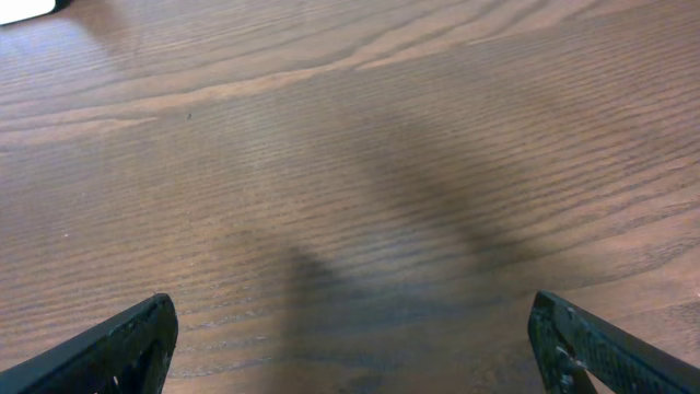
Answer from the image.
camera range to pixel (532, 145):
19.0 centimetres
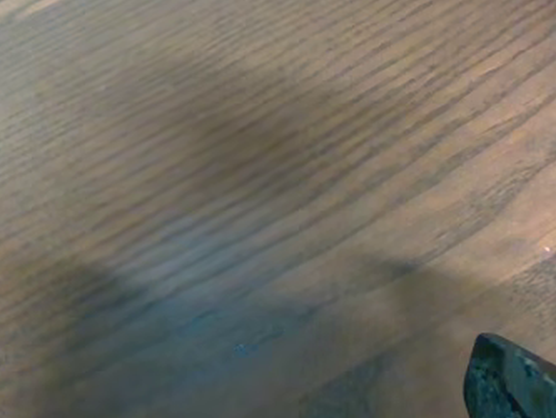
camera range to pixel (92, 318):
15.2 centimetres
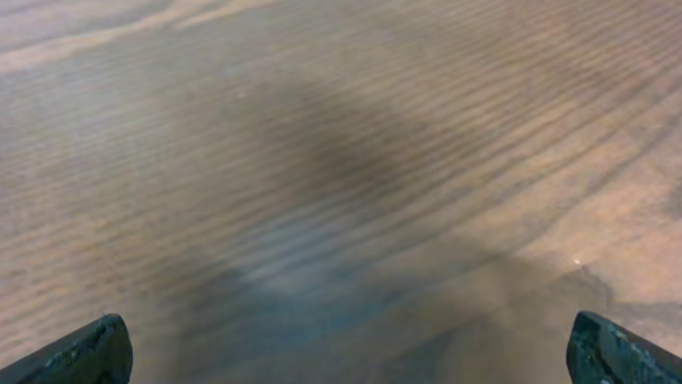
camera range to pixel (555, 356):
13.9 centimetres
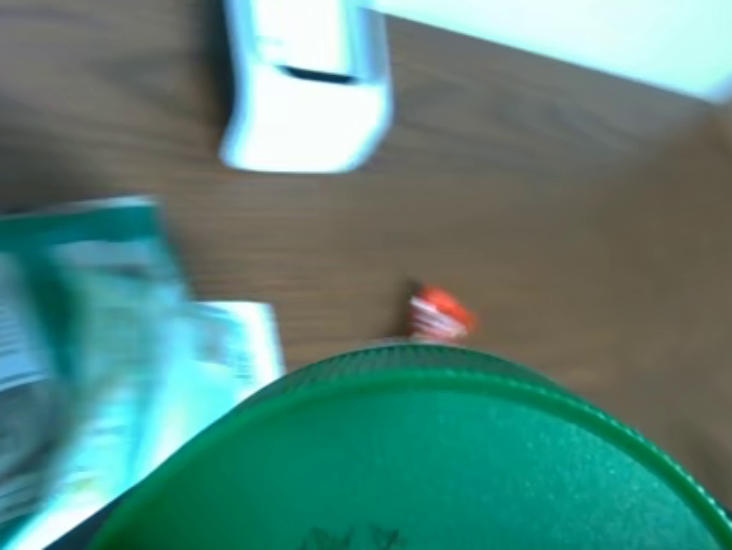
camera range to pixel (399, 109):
55.0 centimetres
